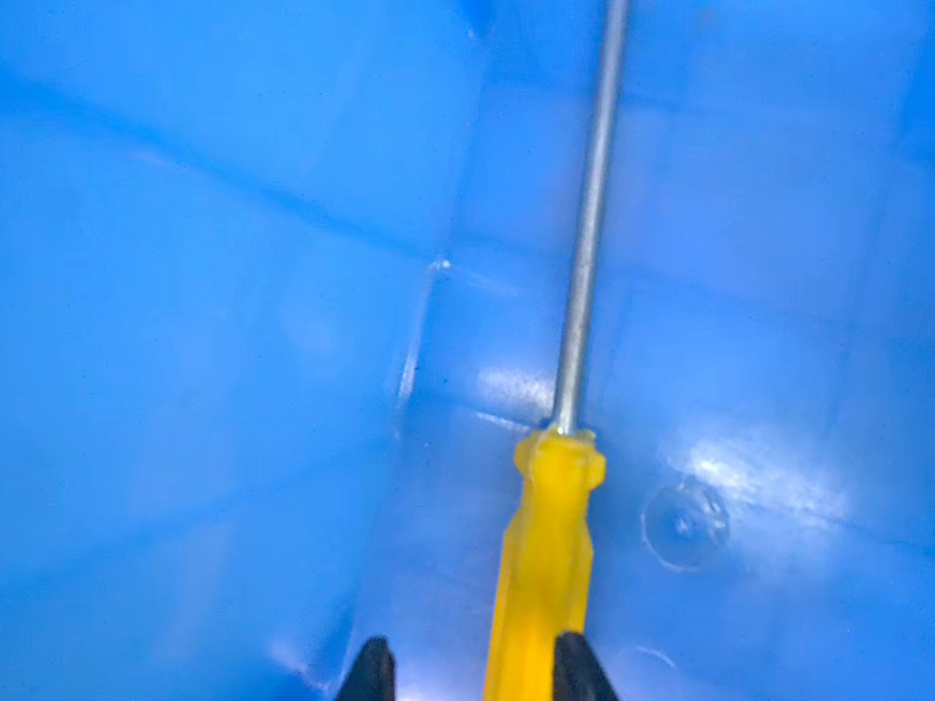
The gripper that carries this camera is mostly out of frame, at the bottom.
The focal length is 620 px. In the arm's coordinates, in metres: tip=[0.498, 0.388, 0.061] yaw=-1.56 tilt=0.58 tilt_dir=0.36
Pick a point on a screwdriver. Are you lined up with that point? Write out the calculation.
Screwdriver: pixel (545, 552)
Spot straight below the gripper: (475, 590)
Error right in the picture ~ 0.016 m
Error up in the picture ~ 0.013 m
Picture right, in the arm's axes = (cos(yaw), sin(yaw)) = (cos(-1.56), sin(-1.56)) = (0.011, -1.000)
Picture up, in the arm's axes = (-sin(yaw), cos(yaw)) = (1.000, 0.011)
Move = error right * picture right + error up * picture up = 0.016 * (0.011, -1.000) + 0.013 * (1.000, 0.011) = (0.013, -0.016) m
Target = tip + move = (0.498, 0.388) + (0.013, -0.016) = (0.511, 0.372) m
Length of the move = sqrt(0.013**2 + (-0.016)**2) = 0.021 m
Lined up (within 0.02 m)? 0.021 >= 0.02, so no
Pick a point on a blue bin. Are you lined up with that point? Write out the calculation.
Blue bin: pixel (20, 115)
Spot straight below the gripper: (475, 590)
Error right in the picture ~ -0.020 m
Error up in the picture ~ 0.061 m
Picture right, in the arm's axes = (cos(yaw), sin(yaw)) = (cos(-1.56), sin(-1.56)) = (0.011, -1.000)
Picture up, in the arm's axes = (-sin(yaw), cos(yaw)) = (1.000, 0.011)
Move = error right * picture right + error up * picture up = -0.020 * (0.011, -1.000) + 0.061 * (1.000, 0.011) = (0.061, 0.021) m
Target = tip + move = (0.498, 0.388) + (0.061, 0.021) = (0.559, 0.409) m
Length of the move = sqrt(0.061**2 + 0.021**2) = 0.065 m
Lined up (within 0.02 m)? 0.065 >= 0.02, so no
